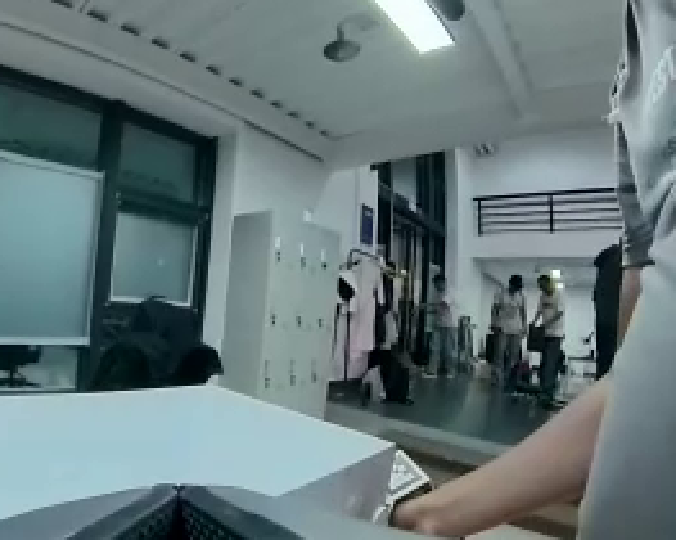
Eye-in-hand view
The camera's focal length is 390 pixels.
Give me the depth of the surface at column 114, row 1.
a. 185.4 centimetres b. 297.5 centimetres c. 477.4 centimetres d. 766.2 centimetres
a
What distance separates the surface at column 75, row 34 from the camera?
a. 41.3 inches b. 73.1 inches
b
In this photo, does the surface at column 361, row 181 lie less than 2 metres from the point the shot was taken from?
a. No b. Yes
a
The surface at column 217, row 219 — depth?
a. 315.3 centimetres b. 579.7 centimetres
a
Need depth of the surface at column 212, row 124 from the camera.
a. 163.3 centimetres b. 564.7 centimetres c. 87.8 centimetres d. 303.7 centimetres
d
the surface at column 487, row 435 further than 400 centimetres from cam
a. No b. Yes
a
